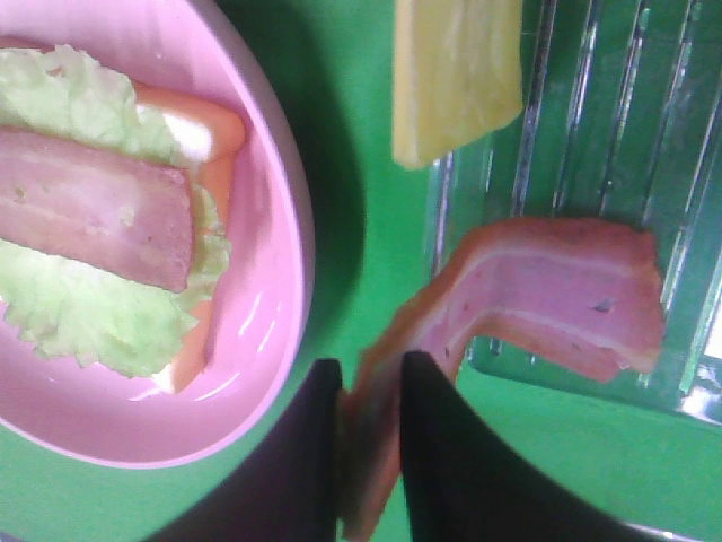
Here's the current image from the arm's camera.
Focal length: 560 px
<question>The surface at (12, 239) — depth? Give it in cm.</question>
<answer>Roughly 20.4 centimetres.</answer>
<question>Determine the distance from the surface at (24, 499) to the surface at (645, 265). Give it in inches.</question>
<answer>Just about 13.6 inches.</answer>
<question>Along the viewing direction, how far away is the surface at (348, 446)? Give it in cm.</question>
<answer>It's 10.1 centimetres away.</answer>
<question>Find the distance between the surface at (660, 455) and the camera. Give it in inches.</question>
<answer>It's 7.2 inches away.</answer>
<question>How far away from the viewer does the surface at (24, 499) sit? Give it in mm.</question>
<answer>The camera is 322 millimetres from the surface at (24, 499).</answer>
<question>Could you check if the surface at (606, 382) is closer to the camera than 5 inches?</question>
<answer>No.</answer>
